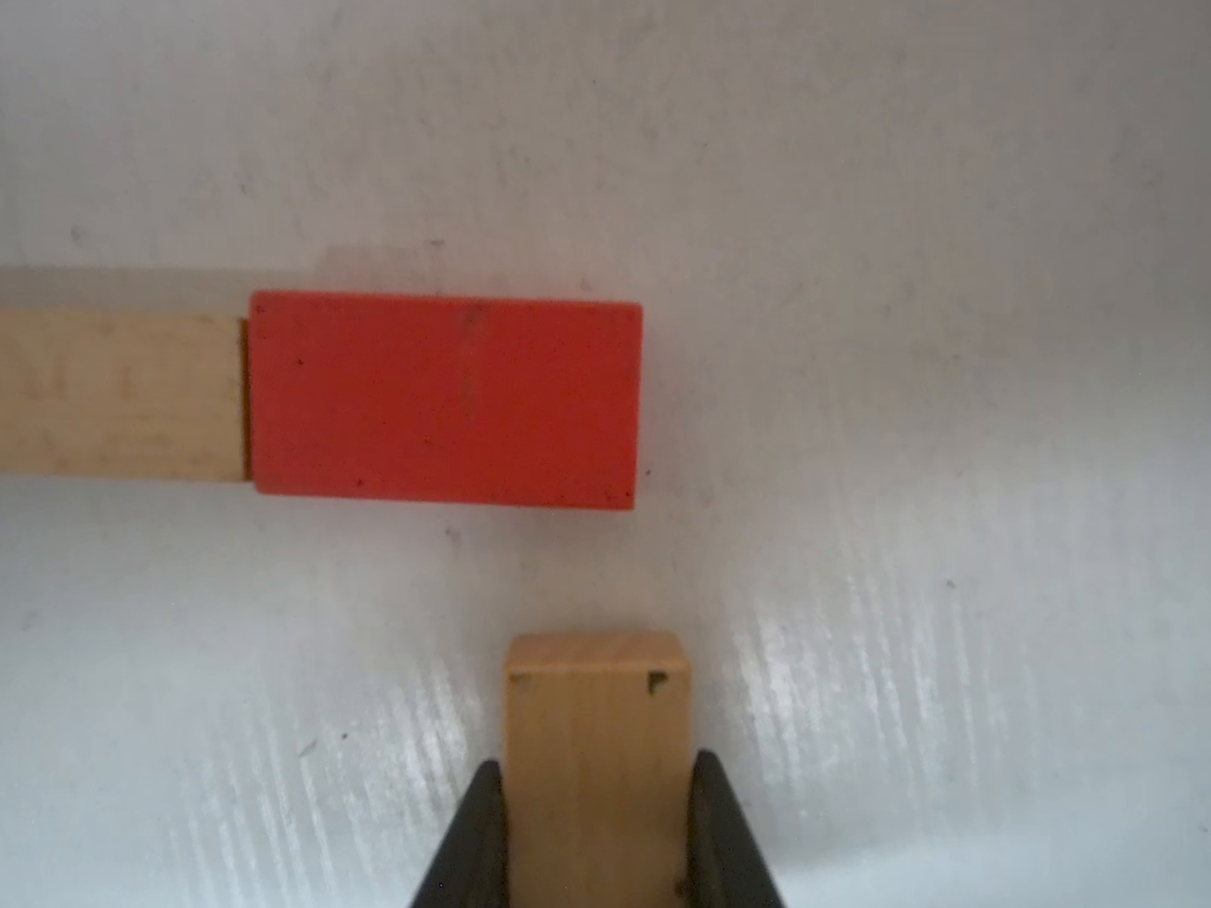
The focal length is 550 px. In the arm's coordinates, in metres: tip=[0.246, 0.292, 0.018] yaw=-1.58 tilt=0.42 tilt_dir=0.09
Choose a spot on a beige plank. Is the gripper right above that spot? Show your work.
Beige plank: at (596, 770)
Going straight down, the gripper lands at: (578, 795)
Gap right in the picture ≈ 0.003 m
Gap up in the picture ≈ 0.008 m
Picture right, in the arm's axes = (cos(yaw), sin(yaw)) = (cos(-1.58), sin(-1.58)) = (-0.009, -1.000)
Picture up, in the arm's axes = (-sin(yaw), cos(yaw)) = (1.000, -0.009)
Move = gap right × picture right + gap up × picture up = 0.003 × (-0.009, -1.000) + 0.008 × (1.000, -0.009) = (0.008, -0.003) m
Target = tip + move = (0.246, 0.292) + (0.008, -0.003) = (0.254, 0.289) m
Distance to move = √(0.008² + (-0.003)²) = 0.009 m
Lined up (within 0.02 m)? 0.009 < 0.02, so yes
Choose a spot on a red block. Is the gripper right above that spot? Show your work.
Red block: at (411, 396)
Going straight down, the gripper lands at: (578, 795)
Gap right in the picture ≈ -0.027 m
Gap up in the picture ≈ 0.064 m
Picture right, in the arm's axes = (cos(yaw), sin(yaw)) = (cos(-1.58), sin(-1.58)) = (-0.009, -1.000)
Picture up, in the arm's axes = (-sin(yaw), cos(yaw)) = (1.000, -0.009)
Move = gap right × picture right + gap up × picture up = -0.027 × (-0.009, -1.000) + 0.064 × (1.000, -0.009) = (0.064, 0.026) m
Target = tip + move = (0.246, 0.292) + (0.064, 0.026) = (0.310, 0.318) m
Distance to move = √(0.064² + 0.026²) = 0.069 m
Lined up (within 0.02 m)? 0.069 ≥ 0.02, so no
